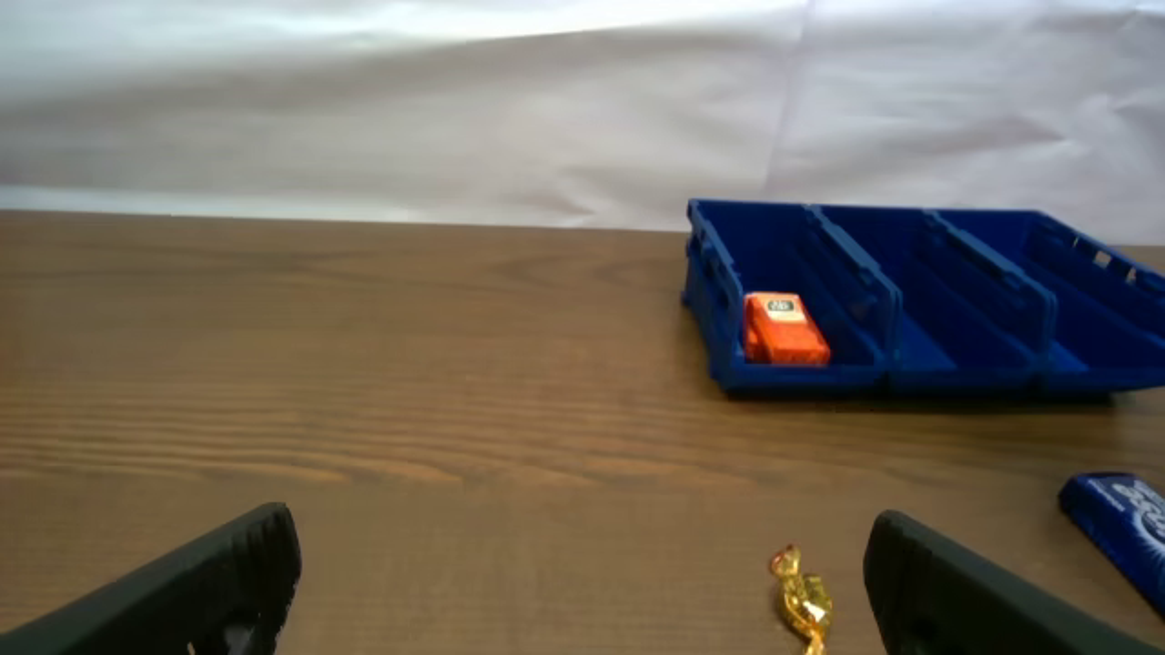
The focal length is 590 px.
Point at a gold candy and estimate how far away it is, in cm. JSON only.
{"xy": [800, 597], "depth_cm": 25.6}
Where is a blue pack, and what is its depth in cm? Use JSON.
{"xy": [1114, 515], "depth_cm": 28.9}
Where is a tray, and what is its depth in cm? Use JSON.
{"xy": [947, 372], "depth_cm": 37.0}
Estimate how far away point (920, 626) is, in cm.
7.7
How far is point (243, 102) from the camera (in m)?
0.54
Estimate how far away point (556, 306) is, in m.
0.48
